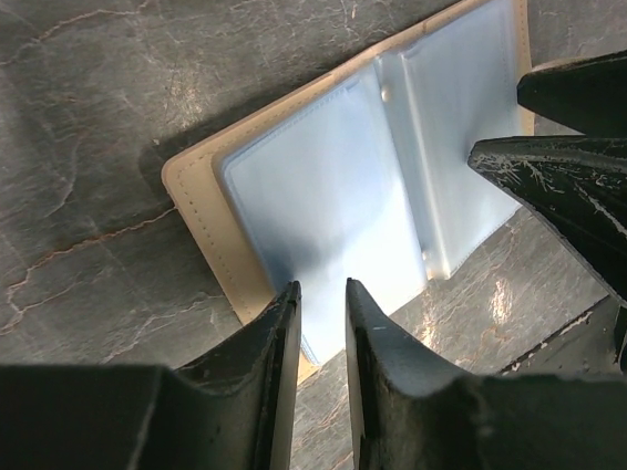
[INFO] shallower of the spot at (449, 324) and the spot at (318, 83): the spot at (318, 83)
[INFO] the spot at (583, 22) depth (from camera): 20 cm
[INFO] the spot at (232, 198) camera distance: 13 cm
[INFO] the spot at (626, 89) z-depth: 15 cm
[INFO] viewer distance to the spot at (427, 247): 18 cm
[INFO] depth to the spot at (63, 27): 10 cm
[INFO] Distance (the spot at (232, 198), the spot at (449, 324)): 15 cm
